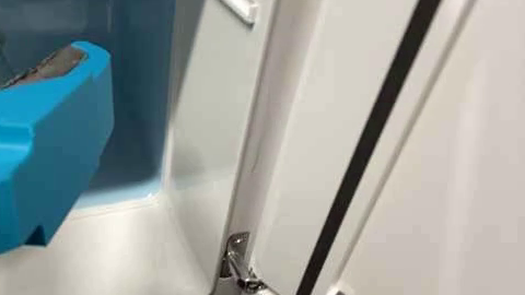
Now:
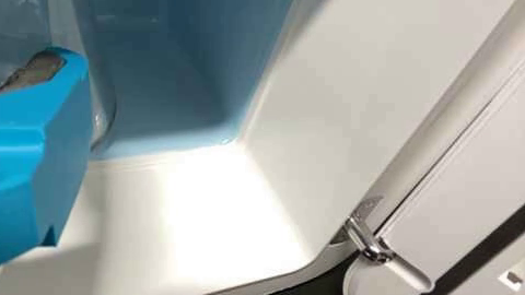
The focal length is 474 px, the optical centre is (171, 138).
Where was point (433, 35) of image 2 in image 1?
[230, 99]
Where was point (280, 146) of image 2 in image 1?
[182, 195]
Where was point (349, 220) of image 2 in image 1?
[227, 253]
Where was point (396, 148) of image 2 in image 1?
[231, 189]
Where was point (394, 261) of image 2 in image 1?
[264, 290]
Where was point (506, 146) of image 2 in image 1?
[297, 182]
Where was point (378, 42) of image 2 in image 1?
[210, 105]
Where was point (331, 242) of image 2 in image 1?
[220, 275]
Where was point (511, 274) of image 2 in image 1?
[339, 293]
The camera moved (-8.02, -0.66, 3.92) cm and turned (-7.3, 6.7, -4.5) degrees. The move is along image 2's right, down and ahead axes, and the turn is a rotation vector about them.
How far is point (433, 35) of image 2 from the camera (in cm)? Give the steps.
In image 1: (230, 99)
Lens distortion: small
Corrected for the turn = (230, 99) rotated by (7.3, -6.7, 4.5) degrees = (180, 40)
Shift in x = 180 - 433 = -253 px
Pixels from centre = 180 - 171 = 9 px
Depth = (focal length × move right - pixels from centre × move ahead) / shift = (474 × (-8.02) - 9 × 3.92) / (-253) = (-3801.48 - 35.28) / (-253) = -3836.76 / (-253) = 15.2 cm
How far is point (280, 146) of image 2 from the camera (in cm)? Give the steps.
In image 1: (182, 195)
Lens distortion: small
Corrected for the turn = (182, 195) rotated by (7.3, -6.7, 4.5) degrees = (124, 133)
Shift in x = 124 - 280 = -156 px
Pixels from centre = 124 - 171 = -47 px
Depth = (focal length × move right - pixels from centre × move ahead) / shift = (474 × (-8.02) - (-47) × 3.92) / (-156) = (-3801.48 - (-184.24)) / (-156) = -3617.24 / (-156) = 23.2 cm
